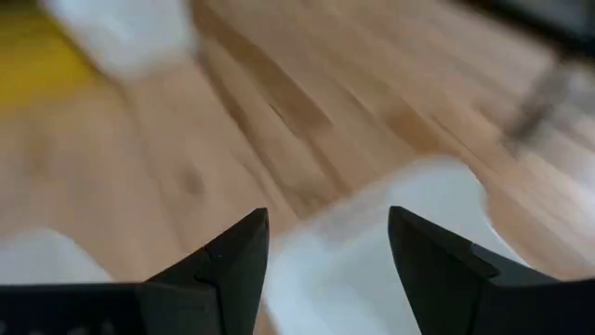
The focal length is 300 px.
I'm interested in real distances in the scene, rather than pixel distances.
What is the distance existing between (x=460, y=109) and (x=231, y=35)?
0.331 m

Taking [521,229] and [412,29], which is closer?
[521,229]

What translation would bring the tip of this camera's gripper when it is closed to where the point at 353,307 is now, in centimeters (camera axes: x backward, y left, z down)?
(-10.5, -2.6, 8.1)

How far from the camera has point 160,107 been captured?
1.178ft

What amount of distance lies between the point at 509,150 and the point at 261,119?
254 millimetres

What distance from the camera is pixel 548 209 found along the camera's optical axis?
25.1 cm

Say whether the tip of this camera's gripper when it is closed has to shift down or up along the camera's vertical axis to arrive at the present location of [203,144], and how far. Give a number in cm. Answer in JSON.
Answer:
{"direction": "up", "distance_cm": 4.4}

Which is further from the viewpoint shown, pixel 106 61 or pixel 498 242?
pixel 106 61

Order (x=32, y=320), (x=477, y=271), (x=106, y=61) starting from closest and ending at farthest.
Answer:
(x=32, y=320) → (x=477, y=271) → (x=106, y=61)

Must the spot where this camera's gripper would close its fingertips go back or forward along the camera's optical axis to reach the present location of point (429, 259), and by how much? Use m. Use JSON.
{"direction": "back", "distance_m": 0.032}

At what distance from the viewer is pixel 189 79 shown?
0.389 meters

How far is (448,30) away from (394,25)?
0.075 m

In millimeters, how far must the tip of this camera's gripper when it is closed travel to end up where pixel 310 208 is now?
156

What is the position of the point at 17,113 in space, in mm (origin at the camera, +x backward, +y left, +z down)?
(-366, 352, -67)

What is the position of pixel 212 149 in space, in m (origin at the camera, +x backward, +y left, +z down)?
(-0.314, 0.094, -0.020)

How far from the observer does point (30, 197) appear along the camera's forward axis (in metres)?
0.290

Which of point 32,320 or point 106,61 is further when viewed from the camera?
point 106,61

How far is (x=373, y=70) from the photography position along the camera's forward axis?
0.379 meters

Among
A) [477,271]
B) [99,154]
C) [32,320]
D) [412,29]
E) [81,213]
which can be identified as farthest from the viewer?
[412,29]

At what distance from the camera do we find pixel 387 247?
239mm

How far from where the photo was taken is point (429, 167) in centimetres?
28.4

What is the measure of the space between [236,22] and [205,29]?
1.90 inches

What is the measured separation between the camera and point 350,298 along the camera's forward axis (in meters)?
0.218

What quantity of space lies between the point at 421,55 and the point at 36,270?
0.464 metres

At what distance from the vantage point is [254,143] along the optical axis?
0.315 meters

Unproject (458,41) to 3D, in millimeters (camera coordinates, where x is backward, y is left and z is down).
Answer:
(-408, -213, -173)

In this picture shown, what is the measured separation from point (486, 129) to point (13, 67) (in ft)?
1.755
